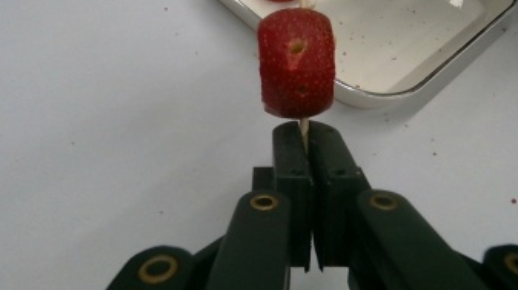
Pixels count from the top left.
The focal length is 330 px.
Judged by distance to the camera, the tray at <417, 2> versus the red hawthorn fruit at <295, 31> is farther.
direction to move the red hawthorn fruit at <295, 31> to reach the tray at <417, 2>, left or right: right
